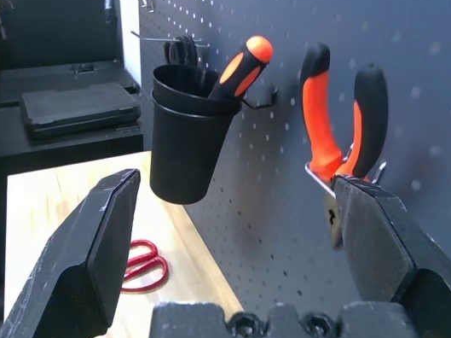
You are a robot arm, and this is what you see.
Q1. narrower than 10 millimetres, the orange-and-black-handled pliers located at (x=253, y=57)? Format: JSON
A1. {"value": false}

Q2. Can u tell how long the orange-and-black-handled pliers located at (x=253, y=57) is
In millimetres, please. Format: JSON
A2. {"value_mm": 57}

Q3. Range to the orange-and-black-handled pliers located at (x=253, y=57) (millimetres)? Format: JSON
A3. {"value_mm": 250}

